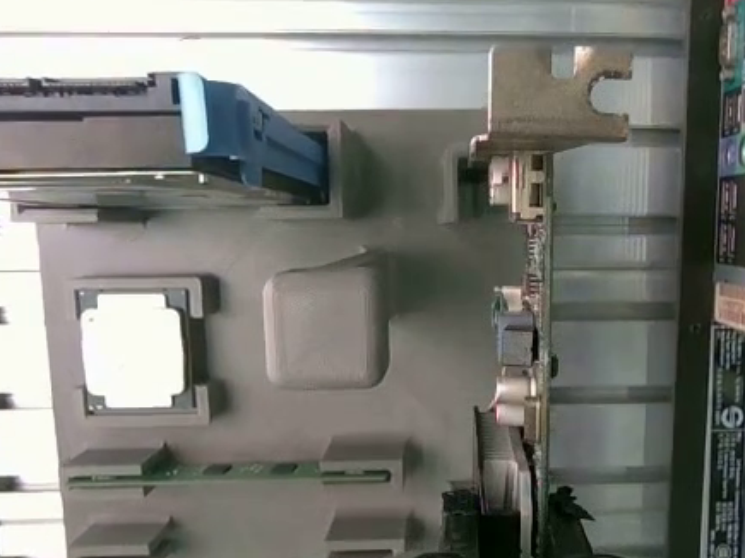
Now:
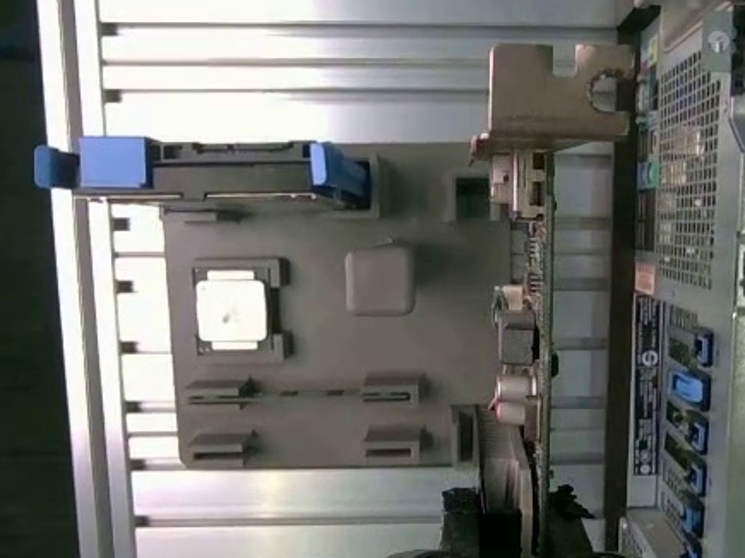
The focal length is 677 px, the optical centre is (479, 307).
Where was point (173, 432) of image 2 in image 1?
[59, 519]
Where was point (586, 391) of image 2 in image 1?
[639, 459]
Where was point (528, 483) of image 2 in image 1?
on the gripper
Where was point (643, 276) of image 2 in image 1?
[729, 302]
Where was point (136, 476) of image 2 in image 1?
out of view
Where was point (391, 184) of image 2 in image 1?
[363, 167]
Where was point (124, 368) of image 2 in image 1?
out of view
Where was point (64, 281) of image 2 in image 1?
out of view
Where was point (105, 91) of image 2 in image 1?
out of view
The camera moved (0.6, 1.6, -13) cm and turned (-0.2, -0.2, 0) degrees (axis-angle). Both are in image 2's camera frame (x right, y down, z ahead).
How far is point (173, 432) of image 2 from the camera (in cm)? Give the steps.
Same point in image 1: (59, 519)
Lens distortion: small
Without the rotation = (59, 519) rotated by (0.2, 0.2, 0) degrees = (63, 516)
Shift in x = 63 - 173 = -110 px
Pixels from centre = 63 - 479 = -416 px
Depth = (focal length * move right - pixels from centre * move ahead) / shift = (677 * 0.6 - (-416) * (-13)) / (-110) = (406.2 - 5408) / (-110) = -5001.8 / (-110) = 45.5 cm
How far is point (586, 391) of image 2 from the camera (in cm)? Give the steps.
Same point in image 1: (639, 459)
Lens distortion: small
Without the rotation = (639, 459) rotated by (0.2, 0.2, 0) degrees = (641, 457)
Shift in y = 457 - 391 = 66 px
Pixels from centre = 457 - 307 = 150 px
Depth = (focal length * move down - pixels from centre * move ahead) / shift = (677 * 1.6 - 150 * (-13)) / 66 = (1083.2 - (-1950)) / 66 = 3033.2 / 66 = 46.0 cm
